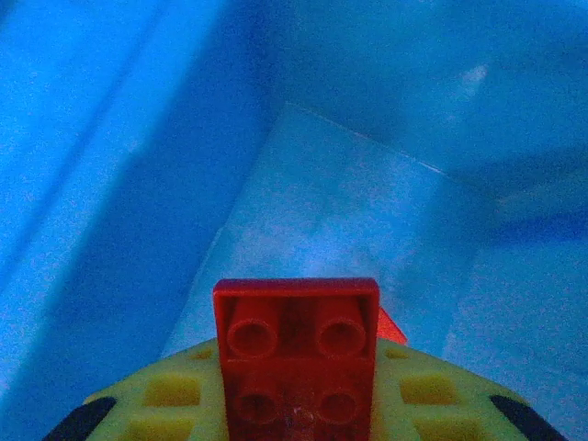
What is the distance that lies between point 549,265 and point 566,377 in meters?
0.045

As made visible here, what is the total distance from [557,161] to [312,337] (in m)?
0.128

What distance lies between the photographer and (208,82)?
0.299 feet

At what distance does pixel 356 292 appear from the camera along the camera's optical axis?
67 mm

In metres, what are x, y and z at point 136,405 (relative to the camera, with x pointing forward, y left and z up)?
(0.060, 0.027, -0.031)

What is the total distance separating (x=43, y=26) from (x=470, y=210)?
0.245 m

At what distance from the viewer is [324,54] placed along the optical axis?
0.141 metres

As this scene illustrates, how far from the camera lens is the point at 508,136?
13.6 cm

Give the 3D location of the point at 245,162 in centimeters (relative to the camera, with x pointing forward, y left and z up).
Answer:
(16.8, 2.3, 2.9)

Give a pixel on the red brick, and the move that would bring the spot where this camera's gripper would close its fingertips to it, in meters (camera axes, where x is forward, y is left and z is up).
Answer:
[296,354], offset (-0.025, 0.001, 0.010)

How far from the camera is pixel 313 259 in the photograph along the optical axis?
18.1cm

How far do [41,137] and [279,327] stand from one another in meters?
0.181

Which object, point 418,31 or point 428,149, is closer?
point 418,31

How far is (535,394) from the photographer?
13.0 cm

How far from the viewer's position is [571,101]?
0.353ft

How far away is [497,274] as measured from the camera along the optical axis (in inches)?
6.86

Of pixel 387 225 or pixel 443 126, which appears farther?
pixel 387 225

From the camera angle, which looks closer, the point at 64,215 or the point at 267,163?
the point at 64,215
